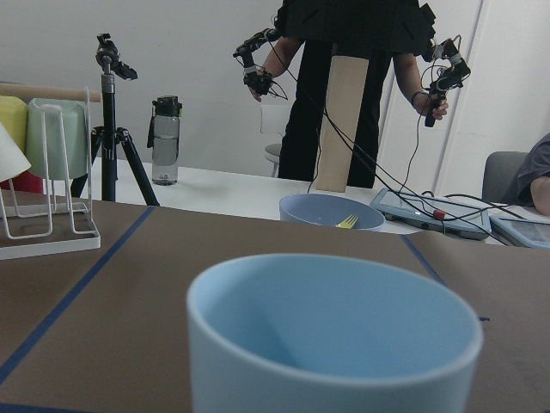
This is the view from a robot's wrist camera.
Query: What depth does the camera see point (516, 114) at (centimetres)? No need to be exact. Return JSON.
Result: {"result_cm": 248}
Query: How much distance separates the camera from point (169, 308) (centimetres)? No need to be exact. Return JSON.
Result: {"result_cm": 38}
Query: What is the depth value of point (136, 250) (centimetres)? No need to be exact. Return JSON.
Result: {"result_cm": 48}
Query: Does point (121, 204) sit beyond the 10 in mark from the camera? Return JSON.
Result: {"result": true}
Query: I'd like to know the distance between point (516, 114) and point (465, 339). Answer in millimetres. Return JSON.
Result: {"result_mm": 2811}
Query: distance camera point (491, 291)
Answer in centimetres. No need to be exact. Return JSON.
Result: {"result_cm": 49}
